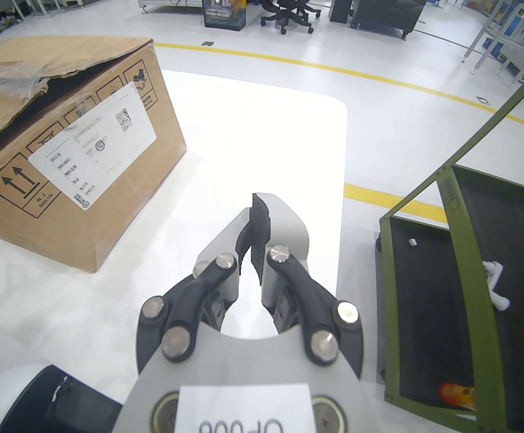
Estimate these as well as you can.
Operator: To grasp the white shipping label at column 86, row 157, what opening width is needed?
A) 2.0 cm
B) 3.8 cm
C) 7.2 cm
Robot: C
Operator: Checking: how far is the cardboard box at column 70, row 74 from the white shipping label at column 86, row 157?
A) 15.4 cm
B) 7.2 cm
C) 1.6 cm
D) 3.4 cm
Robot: B
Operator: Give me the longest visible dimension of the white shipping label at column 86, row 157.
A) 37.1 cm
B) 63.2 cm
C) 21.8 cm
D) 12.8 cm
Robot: D
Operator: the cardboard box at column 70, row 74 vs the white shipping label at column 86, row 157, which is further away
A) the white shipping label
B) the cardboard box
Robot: A
